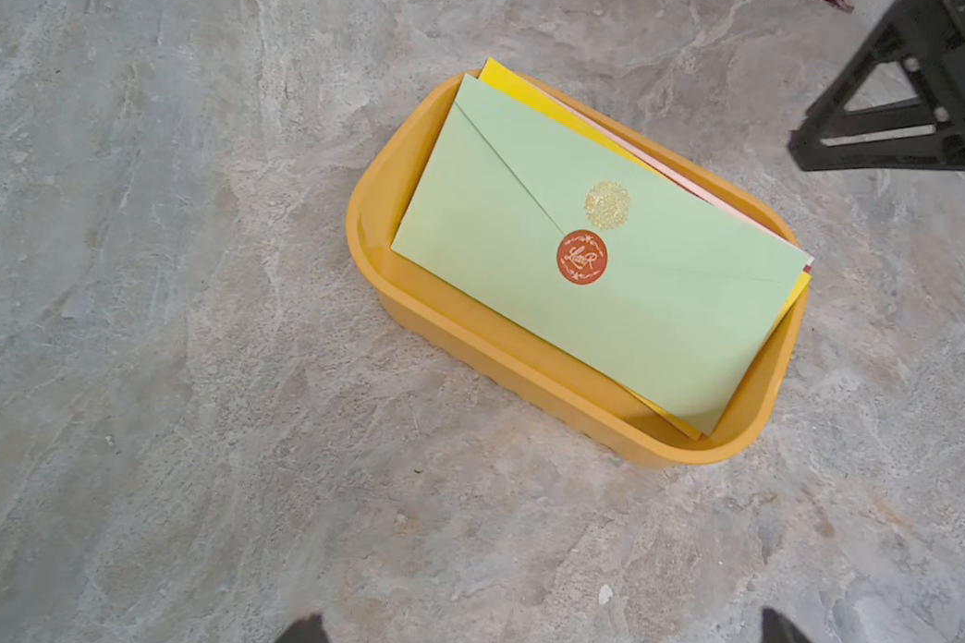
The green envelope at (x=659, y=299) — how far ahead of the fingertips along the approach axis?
24.3 centimetres along the approach axis.

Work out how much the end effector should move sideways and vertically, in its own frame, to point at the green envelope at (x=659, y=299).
It's 6.2 centimetres to the right and 7.8 centimetres down in the gripper's frame.

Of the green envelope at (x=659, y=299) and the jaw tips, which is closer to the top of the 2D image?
The green envelope at (x=659, y=299) is nearer the top of the 2D image than the jaw tips.

